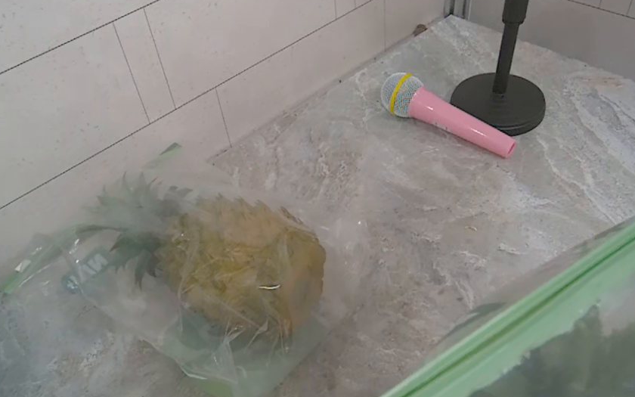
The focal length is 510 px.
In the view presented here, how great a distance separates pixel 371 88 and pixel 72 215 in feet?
1.382

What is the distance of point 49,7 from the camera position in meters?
0.470

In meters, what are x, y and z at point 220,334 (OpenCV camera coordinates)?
(-0.074, 0.096, 0.371)

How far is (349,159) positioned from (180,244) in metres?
0.263

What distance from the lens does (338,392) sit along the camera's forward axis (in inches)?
16.86

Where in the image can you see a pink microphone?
[446, 113]

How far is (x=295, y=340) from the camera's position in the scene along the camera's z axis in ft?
1.449

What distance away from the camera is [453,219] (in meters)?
0.546

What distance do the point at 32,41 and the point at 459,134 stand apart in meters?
0.473

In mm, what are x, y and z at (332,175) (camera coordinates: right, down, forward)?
(16, -23, 605)

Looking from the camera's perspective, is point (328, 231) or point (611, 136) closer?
point (328, 231)

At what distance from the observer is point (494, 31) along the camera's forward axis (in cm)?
78.9

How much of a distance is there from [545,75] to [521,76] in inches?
2.02

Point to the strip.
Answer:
(563, 287)

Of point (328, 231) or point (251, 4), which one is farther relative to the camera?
point (251, 4)

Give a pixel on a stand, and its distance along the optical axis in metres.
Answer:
(515, 7), 0.574 metres

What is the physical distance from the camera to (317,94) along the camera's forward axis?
0.727m

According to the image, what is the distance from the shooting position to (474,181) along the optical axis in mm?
580

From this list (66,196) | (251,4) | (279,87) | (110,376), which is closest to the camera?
(110,376)

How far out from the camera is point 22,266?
51.1 cm
